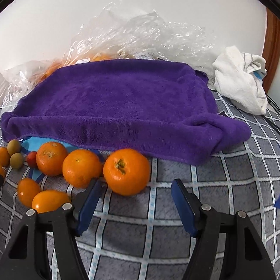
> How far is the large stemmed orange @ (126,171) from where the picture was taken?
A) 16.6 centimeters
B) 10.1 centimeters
B
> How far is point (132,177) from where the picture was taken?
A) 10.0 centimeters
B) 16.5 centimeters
A
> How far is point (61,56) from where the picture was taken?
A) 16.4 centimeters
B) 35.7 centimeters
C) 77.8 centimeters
B
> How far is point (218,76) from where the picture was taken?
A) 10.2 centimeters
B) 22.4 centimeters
B
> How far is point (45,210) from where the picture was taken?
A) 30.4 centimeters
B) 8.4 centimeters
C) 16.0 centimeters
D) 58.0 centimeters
B
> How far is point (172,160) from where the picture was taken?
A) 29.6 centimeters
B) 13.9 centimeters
B
